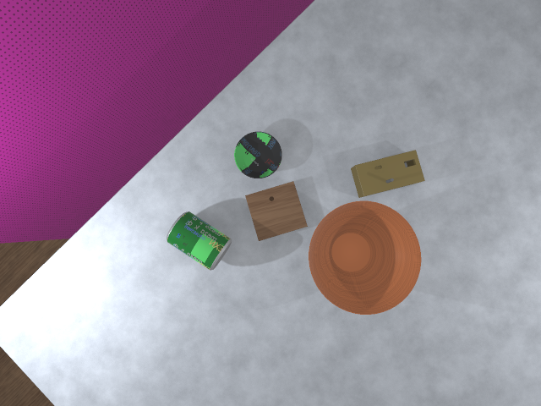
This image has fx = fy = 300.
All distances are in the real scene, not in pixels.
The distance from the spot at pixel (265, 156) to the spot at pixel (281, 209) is 12 centimeters.
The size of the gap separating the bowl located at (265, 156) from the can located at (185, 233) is 13 centimeters.
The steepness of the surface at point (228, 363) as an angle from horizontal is 0°.
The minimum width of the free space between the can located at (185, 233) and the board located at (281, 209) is 5 centimeters.
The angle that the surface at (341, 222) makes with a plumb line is 35°.
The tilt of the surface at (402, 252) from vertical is 31°.
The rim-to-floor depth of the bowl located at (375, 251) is 9 centimeters.
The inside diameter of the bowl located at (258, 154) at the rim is 10 centimeters.
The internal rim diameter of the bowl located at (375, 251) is 20 centimeters.
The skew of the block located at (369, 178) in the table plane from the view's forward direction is 77°.
